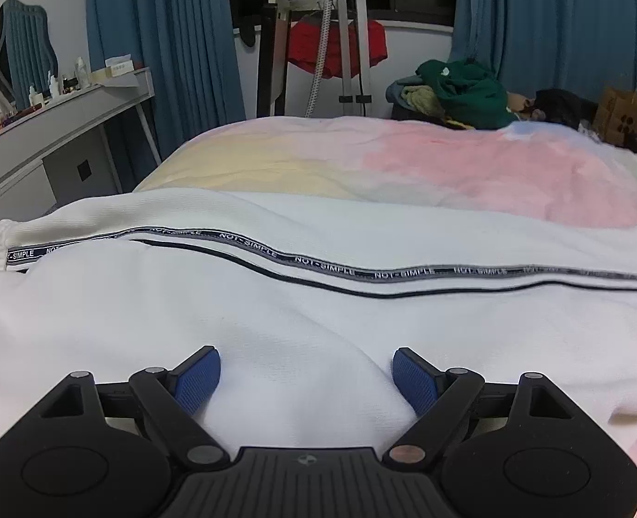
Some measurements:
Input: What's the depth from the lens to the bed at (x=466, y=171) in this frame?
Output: 43.3 centimeters
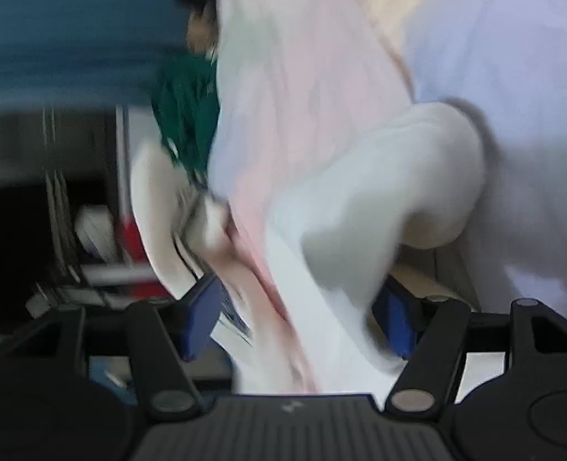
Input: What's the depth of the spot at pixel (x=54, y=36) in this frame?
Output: 134.5 centimeters
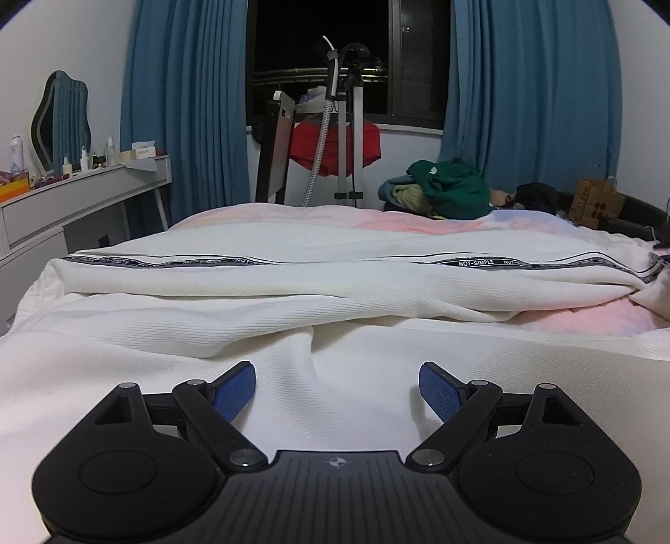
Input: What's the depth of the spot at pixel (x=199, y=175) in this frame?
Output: 173.0 centimeters
